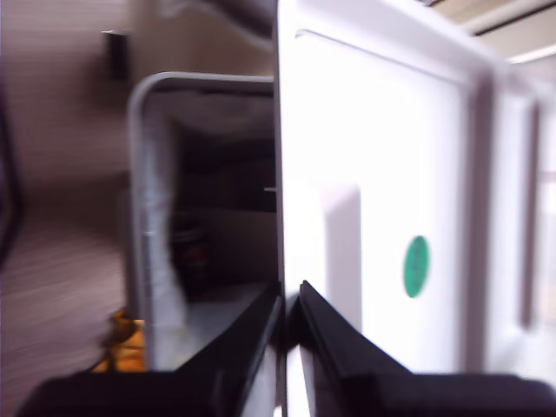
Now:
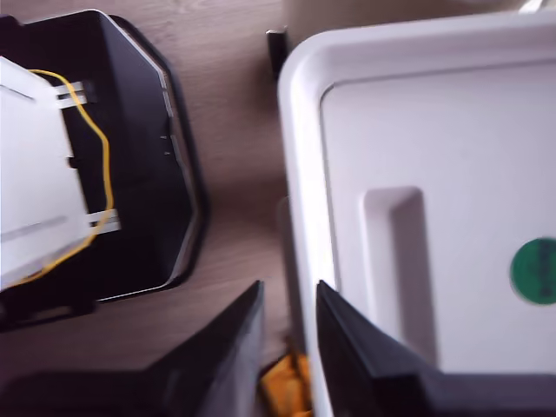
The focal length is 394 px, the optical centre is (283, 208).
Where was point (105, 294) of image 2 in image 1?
out of view
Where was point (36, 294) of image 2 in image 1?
out of view
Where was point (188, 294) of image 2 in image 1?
out of view
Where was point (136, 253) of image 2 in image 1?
out of view
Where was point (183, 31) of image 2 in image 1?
[8, 13]
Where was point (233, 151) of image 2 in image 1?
[57, 146]
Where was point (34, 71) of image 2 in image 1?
out of view
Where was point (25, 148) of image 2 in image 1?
out of view
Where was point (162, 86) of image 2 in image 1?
out of view
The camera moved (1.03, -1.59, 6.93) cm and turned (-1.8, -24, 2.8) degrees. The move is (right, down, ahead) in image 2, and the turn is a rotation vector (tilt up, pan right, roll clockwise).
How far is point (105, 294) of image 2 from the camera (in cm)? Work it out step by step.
Same point in image 1: out of view, so can't triangulate
Depth ≈ 76.7 cm
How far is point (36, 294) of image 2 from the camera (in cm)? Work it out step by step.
Same point in image 1: out of view, so can't triangulate
Depth ≈ 76.9 cm
